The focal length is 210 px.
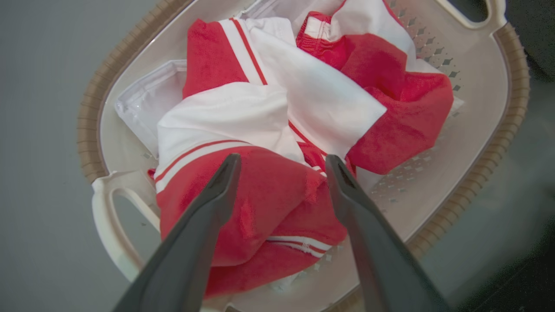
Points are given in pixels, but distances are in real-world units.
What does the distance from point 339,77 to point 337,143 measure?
2.22 inches

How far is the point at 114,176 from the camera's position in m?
0.138

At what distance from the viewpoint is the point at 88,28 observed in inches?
11.92

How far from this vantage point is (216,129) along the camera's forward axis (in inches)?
6.27

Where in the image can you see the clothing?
(269, 203)

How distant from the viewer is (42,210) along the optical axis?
0.289 meters

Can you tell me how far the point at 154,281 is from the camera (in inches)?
2.16

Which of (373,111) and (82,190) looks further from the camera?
(82,190)

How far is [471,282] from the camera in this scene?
28.7cm

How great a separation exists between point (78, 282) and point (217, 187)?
14.72 inches

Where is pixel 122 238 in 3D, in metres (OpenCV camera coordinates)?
(-0.082, 0.047, 0.108)

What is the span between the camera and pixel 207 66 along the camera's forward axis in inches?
6.51

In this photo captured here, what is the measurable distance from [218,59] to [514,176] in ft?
1.428

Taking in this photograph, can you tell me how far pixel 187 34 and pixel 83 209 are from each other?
30.2 centimetres

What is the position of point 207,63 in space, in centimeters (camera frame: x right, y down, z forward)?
(-5.4, -6.7, 16.5)

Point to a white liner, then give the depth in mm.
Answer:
(143,100), 162 mm

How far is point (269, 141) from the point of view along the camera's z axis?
0.584ft

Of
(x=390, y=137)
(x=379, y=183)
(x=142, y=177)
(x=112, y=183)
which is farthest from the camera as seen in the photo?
(x=379, y=183)

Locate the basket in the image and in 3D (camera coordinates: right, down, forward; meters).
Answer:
(104, 199), at (-0.099, 0.029, 0.118)

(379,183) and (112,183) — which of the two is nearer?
(112,183)
